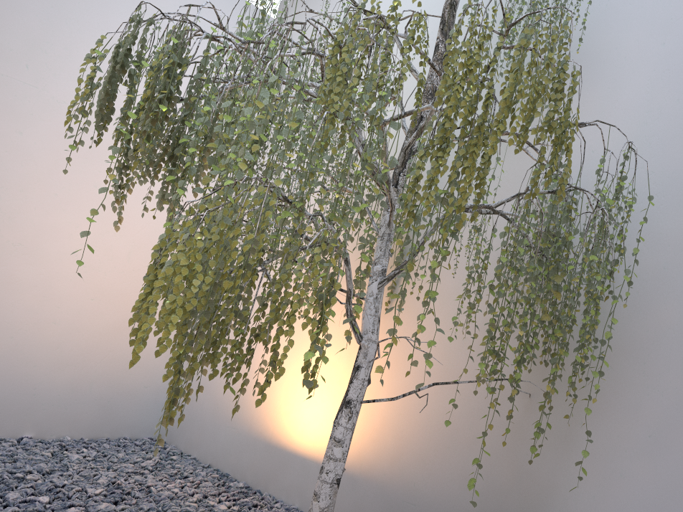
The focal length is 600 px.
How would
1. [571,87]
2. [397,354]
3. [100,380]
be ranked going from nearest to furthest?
[571,87] → [397,354] → [100,380]

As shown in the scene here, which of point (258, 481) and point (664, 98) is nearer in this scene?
point (664, 98)

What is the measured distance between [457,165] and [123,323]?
3335 millimetres

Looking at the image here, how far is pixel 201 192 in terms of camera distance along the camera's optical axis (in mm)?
2212

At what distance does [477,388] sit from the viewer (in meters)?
2.83

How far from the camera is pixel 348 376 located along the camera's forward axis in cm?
350

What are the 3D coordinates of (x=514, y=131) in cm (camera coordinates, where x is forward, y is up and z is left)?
(160, 34, -45)

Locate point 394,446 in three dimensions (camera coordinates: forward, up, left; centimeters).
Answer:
(312, -99, -28)

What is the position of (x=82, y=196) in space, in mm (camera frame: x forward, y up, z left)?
(4338, 353, 1554)

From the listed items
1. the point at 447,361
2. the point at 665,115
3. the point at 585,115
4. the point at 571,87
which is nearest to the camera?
the point at 571,87

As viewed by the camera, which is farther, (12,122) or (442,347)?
(12,122)

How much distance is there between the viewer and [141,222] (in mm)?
4570

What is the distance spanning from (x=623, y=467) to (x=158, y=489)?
98.4 inches

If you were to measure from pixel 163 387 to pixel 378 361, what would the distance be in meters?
2.02

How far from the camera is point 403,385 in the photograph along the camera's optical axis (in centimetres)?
318

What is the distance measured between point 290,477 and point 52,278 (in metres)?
1.93

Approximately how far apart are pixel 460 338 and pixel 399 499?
867mm

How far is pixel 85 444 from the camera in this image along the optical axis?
426 cm

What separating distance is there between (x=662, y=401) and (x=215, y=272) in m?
1.72

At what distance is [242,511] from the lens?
340 cm

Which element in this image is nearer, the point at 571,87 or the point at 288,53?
the point at 571,87

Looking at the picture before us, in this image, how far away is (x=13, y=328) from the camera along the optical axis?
4.16m

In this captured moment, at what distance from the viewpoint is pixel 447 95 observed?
1923 mm
